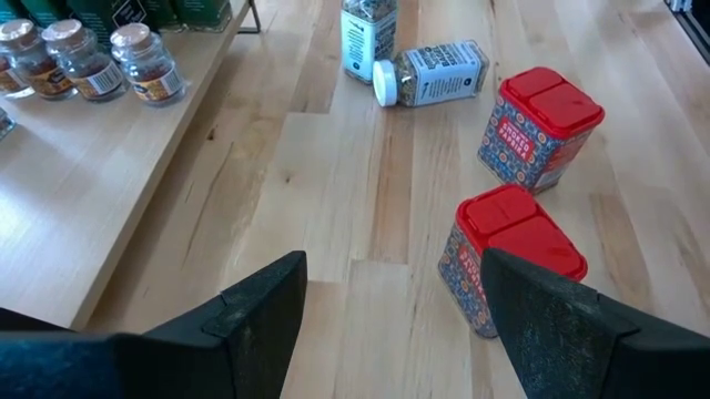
Hauling the small jar seen at (149,67) over to the cork-topped jar seen at (23,49), which side of the small jar seen at (149,67) is the leading side, left or right? -> left
With pixel columns counted from the left edge, is the cork-topped jar seen at (23,49)'s column minus the centre column negative or positive? -> negative
Say the red paprika tin seen at (546,116) is blown rightward. Does it drift toward the middle or the edge of the image? -> the edge
If the camera swivels sideways, in which direction, left or right, does the red paprika tin seen at (546,116) get centred before it is lost? -> right
